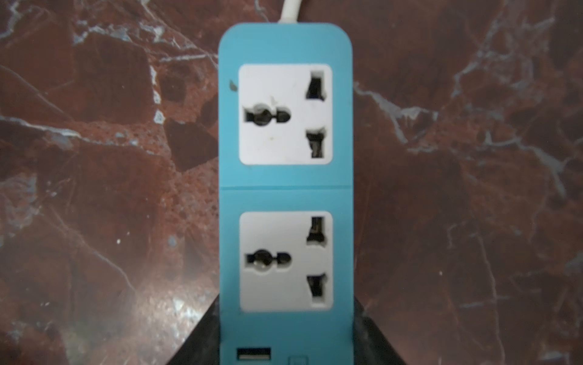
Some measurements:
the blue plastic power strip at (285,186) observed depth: 7 cm
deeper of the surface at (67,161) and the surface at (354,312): The surface at (67,161)
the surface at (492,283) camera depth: 11 cm
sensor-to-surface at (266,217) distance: 7 cm
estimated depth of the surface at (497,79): 11 cm
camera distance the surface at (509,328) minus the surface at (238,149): 3 cm
